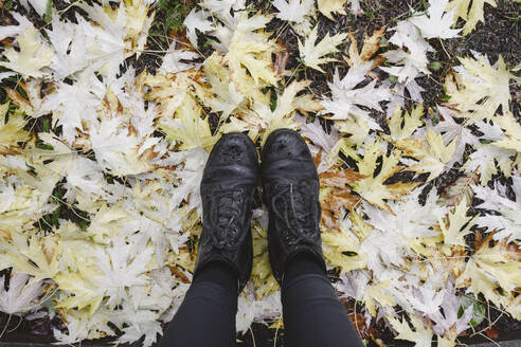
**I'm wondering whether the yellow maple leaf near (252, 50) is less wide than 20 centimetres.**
yes

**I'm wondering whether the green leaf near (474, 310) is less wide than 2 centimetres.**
no

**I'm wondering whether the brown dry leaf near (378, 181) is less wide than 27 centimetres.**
yes

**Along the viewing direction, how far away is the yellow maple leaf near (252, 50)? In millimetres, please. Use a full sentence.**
The depth of the yellow maple leaf near (252, 50) is 589 millimetres.

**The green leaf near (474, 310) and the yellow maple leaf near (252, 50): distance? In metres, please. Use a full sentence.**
The real-world distance between the green leaf near (474, 310) and the yellow maple leaf near (252, 50) is approximately 0.578 metres.

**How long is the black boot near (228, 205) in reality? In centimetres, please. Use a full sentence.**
The estimate for the length of the black boot near (228, 205) is 25.9 centimetres.

